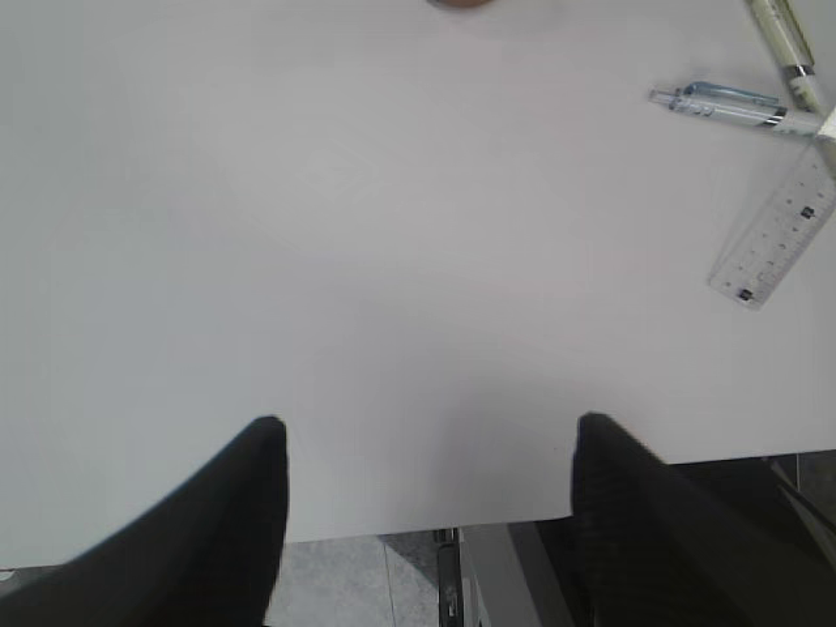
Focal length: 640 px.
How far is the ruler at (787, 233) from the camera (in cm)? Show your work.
Real size ≈ 3.0 cm
Edges: (759, 212), (807, 248)
Apparent size = √((807 − 759)² + (248 − 212)²) = 60 px
Depth = focal length × real size / apparent size = 640 × 3.0 / 60 = 32.0 cm
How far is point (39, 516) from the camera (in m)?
0.358
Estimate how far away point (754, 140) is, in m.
0.337
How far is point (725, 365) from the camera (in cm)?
34.7
